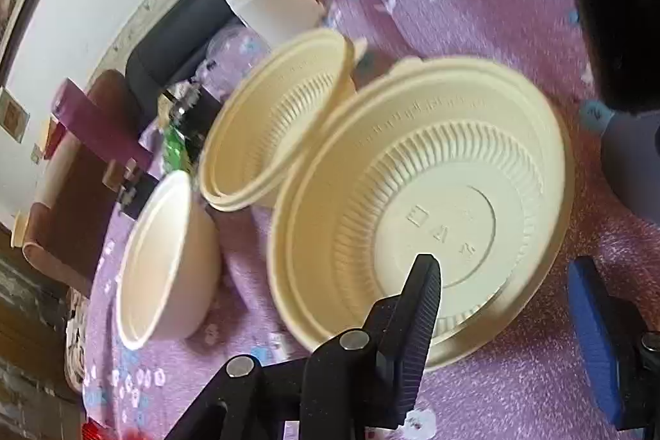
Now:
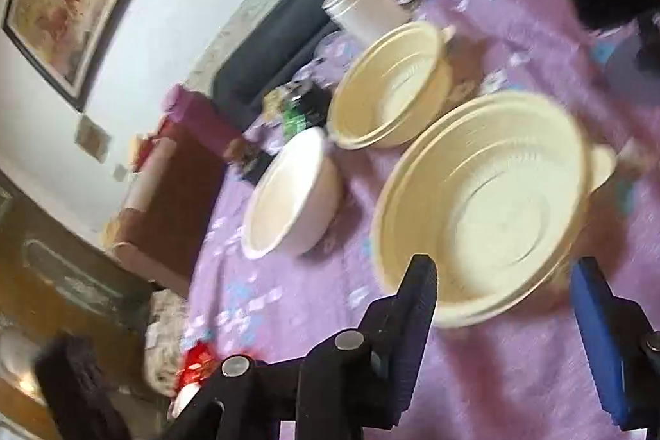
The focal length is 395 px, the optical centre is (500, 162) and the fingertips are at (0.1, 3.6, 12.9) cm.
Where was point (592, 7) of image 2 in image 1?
[627, 72]
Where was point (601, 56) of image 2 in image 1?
[595, 120]
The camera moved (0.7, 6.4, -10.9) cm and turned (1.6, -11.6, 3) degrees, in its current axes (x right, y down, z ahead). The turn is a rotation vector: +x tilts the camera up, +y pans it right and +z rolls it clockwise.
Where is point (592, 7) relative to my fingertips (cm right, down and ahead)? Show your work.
In image 1: (627, 72)
Lens distortion: noticeable, but triangulation still works here
Corrected for the turn = (627, 72) rotated by (-1.6, 11.6, -3) degrees = (716, 67)
Disparity in x = 716 - 592 = 124 px
Pixels from centre = 716 - 500 = 216 px
Depth = (focal length * move right - pixels from centre * move ahead) / disparity = (395 * 0.7 - 216 * (-10.9)) / 124 = (276.5 - (-2354.4)) / 124 = 2630.9 / 124 = 21.2 cm
Right of the camera ~ 5.3 cm
Down from the camera ~ -9.0 cm
Offset = (right, down, depth) - fingertips = (5.3, -9.0, 21.2) - (0.1, 3.6, 12.9) = (5.2, -12.6, 8.3) cm
Would closing now pinch that exact spot? no
